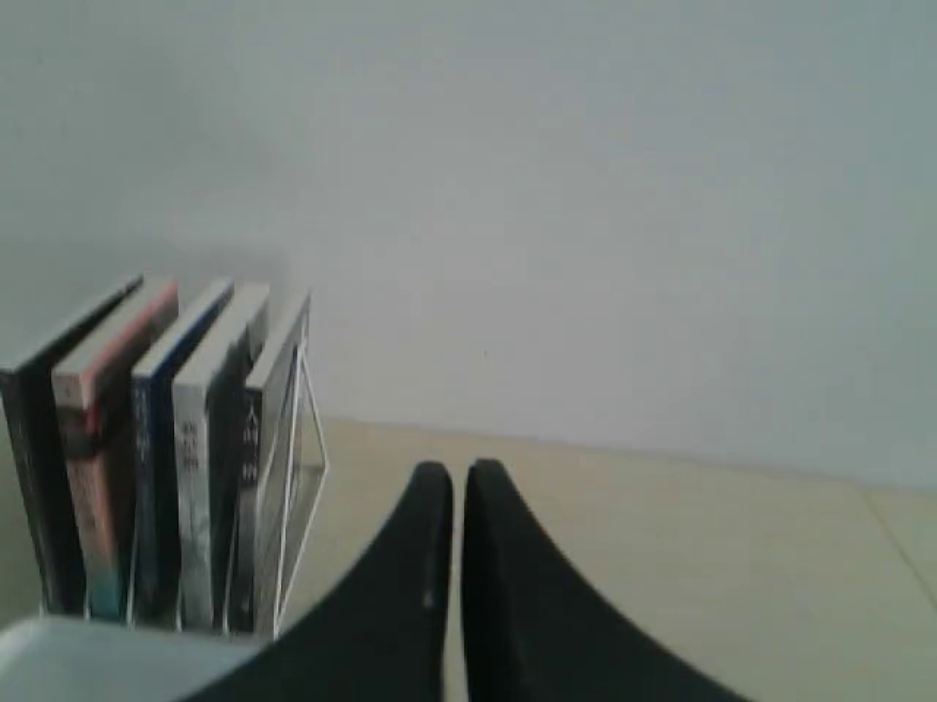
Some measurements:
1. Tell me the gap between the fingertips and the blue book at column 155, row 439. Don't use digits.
fourteen inches
